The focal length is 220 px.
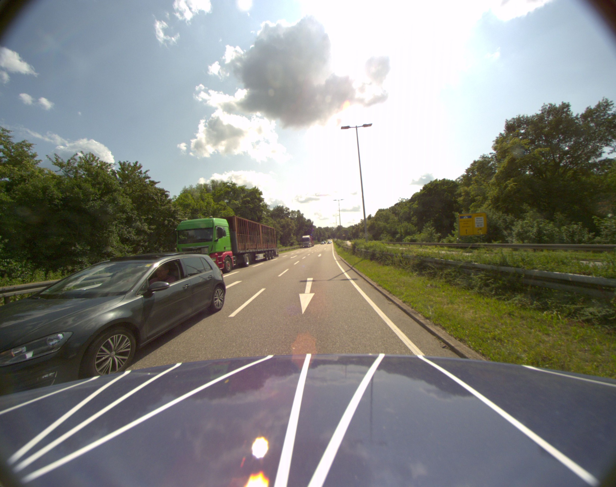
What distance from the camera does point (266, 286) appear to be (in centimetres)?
879

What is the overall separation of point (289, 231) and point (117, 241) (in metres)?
51.4

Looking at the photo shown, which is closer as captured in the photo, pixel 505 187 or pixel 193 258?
pixel 193 258

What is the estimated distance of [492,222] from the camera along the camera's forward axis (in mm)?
22046

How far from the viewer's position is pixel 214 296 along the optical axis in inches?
200

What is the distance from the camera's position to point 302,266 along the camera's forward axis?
1589 cm

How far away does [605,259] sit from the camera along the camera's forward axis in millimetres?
10705

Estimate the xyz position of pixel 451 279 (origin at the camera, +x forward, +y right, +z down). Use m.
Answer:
(5.93, 3.91, 0.92)

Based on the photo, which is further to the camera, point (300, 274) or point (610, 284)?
point (300, 274)

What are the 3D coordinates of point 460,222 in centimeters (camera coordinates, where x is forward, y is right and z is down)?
(2191, 1535, -238)

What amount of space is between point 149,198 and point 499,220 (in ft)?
112

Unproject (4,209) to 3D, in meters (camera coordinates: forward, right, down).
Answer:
(9.23, -13.01, -1.54)

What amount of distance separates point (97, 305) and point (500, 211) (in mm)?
33397

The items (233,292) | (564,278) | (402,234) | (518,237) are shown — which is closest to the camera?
(564,278)

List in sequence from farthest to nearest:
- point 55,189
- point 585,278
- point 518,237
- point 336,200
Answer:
point 336,200 → point 518,237 → point 55,189 → point 585,278

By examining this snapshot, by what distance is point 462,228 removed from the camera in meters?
21.9

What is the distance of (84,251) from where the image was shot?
1172cm

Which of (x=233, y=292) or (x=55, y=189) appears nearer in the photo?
(x=233, y=292)

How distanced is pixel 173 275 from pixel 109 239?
1575cm

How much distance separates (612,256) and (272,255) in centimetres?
2433

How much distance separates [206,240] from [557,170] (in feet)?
138

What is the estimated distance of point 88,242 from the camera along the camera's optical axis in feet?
41.1

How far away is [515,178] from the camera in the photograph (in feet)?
76.1
